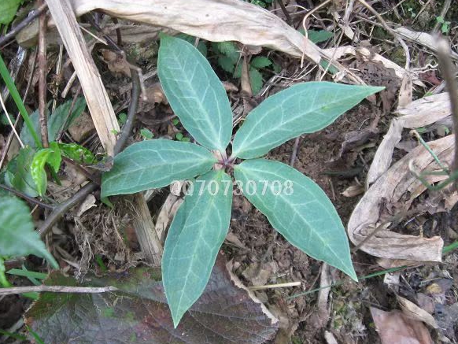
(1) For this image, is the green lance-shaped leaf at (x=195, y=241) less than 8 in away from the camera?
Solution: no
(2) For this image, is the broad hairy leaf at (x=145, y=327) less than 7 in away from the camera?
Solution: no
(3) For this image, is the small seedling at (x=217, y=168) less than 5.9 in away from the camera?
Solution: no
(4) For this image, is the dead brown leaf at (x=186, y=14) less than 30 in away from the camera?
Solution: yes
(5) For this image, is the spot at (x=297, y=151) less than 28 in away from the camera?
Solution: yes
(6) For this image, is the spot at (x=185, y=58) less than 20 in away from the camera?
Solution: yes
